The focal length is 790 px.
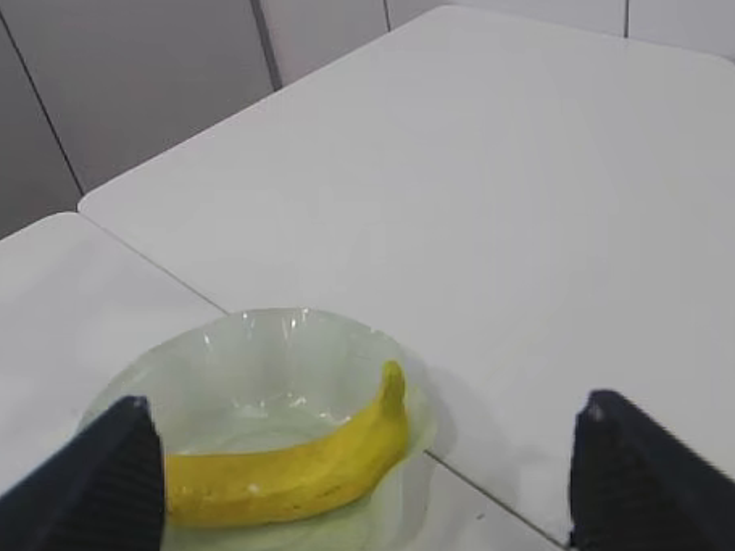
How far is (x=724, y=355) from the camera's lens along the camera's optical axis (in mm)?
532

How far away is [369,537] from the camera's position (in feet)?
1.455

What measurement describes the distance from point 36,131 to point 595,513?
1.481 meters

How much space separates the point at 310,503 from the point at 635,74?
632 mm

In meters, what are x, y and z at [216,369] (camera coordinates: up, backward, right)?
(-0.065, -0.550, -0.104)

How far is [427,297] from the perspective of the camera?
0.627 meters

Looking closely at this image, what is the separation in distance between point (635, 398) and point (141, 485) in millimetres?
458

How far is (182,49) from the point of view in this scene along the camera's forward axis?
1506 millimetres

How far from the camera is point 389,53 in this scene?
3.373 feet

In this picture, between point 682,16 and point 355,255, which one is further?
point 682,16

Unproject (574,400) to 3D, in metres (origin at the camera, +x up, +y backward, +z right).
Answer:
(-0.082, -0.522, 0.136)

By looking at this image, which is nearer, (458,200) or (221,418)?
(221,418)

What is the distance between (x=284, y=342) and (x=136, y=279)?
0.734 feet

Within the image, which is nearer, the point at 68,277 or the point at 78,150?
the point at 68,277

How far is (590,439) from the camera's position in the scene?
10.9 cm

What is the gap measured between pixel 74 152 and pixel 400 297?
1053 millimetres

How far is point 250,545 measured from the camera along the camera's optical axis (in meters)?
0.470

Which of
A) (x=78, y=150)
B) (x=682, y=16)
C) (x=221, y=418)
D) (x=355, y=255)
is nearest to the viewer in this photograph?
(x=221, y=418)

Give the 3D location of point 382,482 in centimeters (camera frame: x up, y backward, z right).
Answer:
(-11.6, -44.8, 0.9)

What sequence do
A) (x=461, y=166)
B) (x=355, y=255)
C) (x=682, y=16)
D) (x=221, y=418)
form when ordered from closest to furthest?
(x=221, y=418), (x=355, y=255), (x=461, y=166), (x=682, y=16)

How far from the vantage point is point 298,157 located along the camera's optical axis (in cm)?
84.6

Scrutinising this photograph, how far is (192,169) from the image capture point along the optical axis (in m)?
0.862

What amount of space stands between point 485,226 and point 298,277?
0.169m
